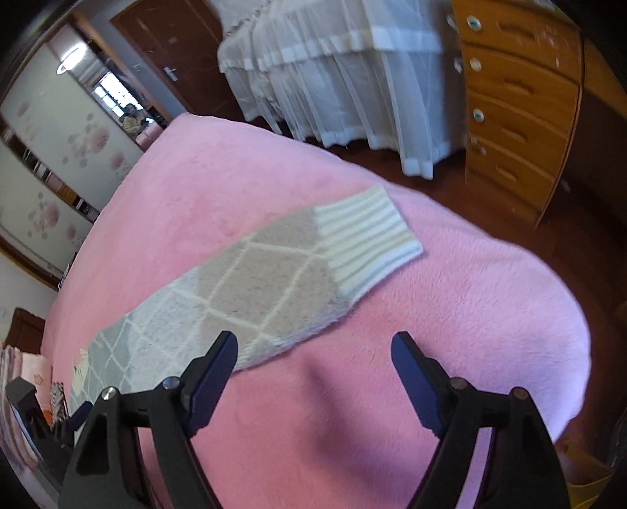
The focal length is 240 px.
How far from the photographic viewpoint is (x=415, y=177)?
81.6 cm

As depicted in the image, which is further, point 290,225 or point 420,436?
point 290,225

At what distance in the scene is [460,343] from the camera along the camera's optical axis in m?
0.113

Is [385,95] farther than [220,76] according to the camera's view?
No

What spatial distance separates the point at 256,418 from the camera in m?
0.142

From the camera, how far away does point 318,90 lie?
2.496 feet

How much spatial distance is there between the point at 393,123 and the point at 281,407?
2.850 ft

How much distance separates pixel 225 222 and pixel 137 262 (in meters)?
0.220

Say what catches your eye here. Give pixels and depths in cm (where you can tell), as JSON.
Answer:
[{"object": "wooden dresser", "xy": [517, 102]}, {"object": "ribbed cream cuff", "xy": [364, 242], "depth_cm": 16.3}]

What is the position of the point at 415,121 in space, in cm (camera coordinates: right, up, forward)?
(31.8, 46.8, 60.5)

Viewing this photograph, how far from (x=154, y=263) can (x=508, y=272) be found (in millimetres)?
396

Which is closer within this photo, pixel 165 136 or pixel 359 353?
pixel 359 353

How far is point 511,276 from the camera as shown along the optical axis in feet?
0.370

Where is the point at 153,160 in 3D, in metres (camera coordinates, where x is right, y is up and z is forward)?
(-0.601, 0.406, 0.676)

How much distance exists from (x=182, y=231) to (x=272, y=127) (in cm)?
125.9

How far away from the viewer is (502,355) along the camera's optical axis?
0.318 ft

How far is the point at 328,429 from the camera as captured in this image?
4.84 inches

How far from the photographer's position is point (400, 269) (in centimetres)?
14.9
